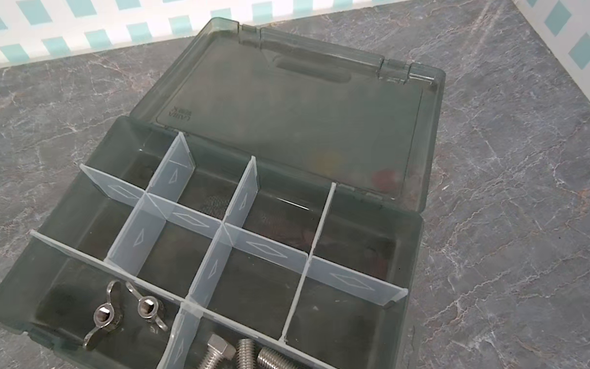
Looking at this photo, would you say point column 171, row 53 is nearer to the camera than point column 331, row 299?
Options: No | Yes
Answer:
No
Looking at this photo, would you say point column 551, row 115 is nearer to the camera than point column 325, row 353?
Options: No | Yes
Answer:
No
Looking at this photo, would you say point column 499, row 152 is nearer to the camera than point column 325, row 249?
Options: Yes | No
Answer:
No
Looking at this photo, would you say the containers at column 13, row 304 is nearer to the camera than point column 214, row 111?
Options: Yes | No
Answer:
Yes
distance from point column 325, row 249 to the containers at column 13, row 304?
Options: 53.2 cm | 26.9 cm
Answer:
26.9 cm
Tell me the distance between point column 214, row 111 and point column 331, row 299.
Options: 23.2 cm | 15.2 cm
Answer:
23.2 cm
